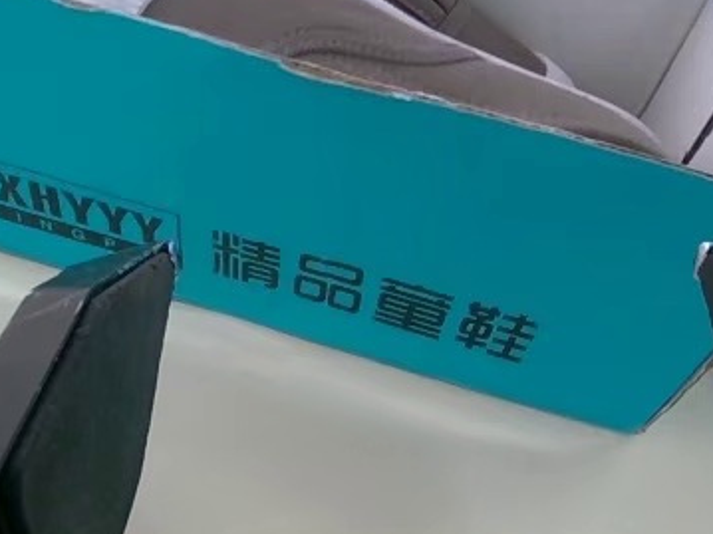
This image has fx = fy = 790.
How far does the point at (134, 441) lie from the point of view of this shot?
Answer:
0.088 meters
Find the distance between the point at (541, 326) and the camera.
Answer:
0.179 meters
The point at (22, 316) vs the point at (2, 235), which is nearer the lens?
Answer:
the point at (22, 316)
